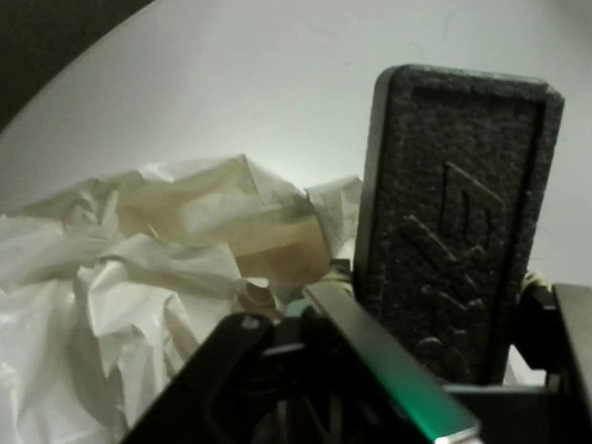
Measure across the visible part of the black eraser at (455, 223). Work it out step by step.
Physical span ≈ 4.9 cm
Edges: (361, 204), (533, 239)
Span in the image = sqrt((533 - 361)^2 + (239 - 204)^2) = 176 px
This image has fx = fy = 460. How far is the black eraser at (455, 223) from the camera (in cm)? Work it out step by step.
Depth = focal length * physical span / span in the image = 460 * 4.9 / 176 = 12.8 cm
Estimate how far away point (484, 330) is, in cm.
13.5
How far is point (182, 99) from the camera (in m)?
0.263
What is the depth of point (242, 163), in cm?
21.8
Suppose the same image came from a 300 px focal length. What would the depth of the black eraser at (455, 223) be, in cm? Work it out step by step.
Depth = focal length * physical span / span in the image = 300 * 4.9 / 176 = 8.4 cm
